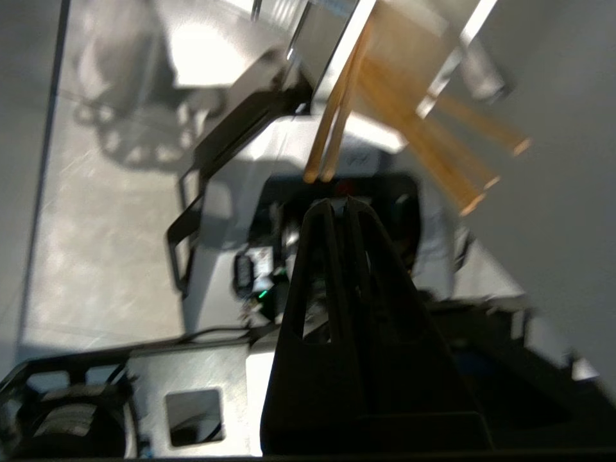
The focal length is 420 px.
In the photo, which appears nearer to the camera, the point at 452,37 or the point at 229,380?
the point at 452,37

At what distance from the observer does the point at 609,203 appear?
0.19 metres

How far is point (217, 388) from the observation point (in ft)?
1.35

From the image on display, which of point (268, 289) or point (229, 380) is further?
point (268, 289)

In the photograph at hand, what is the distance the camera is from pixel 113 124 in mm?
827

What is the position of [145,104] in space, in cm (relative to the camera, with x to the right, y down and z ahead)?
(-31.7, -24.7, 81.7)

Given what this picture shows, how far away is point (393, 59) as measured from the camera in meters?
0.31

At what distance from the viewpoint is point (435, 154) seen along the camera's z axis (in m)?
0.27

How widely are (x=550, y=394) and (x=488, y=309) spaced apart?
0.17 m

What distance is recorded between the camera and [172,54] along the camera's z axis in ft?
2.55

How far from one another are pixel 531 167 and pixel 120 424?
402mm

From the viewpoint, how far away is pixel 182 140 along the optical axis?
863 millimetres

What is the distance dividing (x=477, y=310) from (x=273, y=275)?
446 millimetres

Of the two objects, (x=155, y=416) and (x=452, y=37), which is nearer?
(x=452, y=37)

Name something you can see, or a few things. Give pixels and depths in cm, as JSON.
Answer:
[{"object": "chopsticks", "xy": [330, 129], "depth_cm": 26.5}]

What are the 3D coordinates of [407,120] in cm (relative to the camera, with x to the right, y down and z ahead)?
(6.8, -7.6, 28.7)

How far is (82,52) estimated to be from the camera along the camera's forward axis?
2.468 ft

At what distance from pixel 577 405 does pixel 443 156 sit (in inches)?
8.10
